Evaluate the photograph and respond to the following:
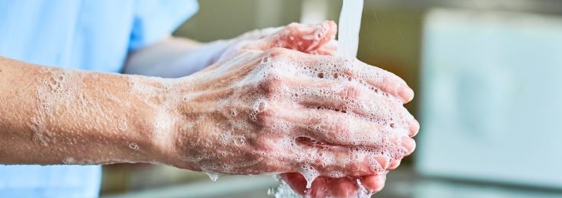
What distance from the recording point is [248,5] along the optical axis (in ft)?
16.1

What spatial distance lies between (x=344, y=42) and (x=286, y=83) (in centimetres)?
11

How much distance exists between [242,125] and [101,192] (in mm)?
3016

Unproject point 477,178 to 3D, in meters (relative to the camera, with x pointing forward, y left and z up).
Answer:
(1.83, -0.53, -0.21)

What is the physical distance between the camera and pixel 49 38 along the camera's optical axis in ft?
2.10

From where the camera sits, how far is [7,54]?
60 cm

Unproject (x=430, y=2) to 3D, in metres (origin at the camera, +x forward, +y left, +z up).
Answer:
(7.90, -1.78, 1.16)

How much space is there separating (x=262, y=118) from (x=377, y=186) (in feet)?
0.38

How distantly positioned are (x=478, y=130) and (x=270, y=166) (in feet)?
5.37

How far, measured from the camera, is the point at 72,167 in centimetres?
68

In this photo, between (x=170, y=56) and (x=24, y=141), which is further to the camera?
(x=170, y=56)

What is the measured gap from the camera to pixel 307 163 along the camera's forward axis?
1.35ft

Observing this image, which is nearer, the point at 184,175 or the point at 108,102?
the point at 108,102

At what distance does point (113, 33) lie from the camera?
71cm

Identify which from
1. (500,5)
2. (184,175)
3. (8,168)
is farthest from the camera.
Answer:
(500,5)

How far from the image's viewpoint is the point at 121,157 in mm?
410

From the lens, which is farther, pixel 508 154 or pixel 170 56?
pixel 508 154

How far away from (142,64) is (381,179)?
0.38 meters

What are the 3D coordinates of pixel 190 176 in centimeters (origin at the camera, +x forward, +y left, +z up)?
(471, 67, -57)

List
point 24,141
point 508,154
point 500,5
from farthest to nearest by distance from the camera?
point 500,5
point 508,154
point 24,141

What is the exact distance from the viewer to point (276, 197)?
0.54m

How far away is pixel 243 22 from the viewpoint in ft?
16.1

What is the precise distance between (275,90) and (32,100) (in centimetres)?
15
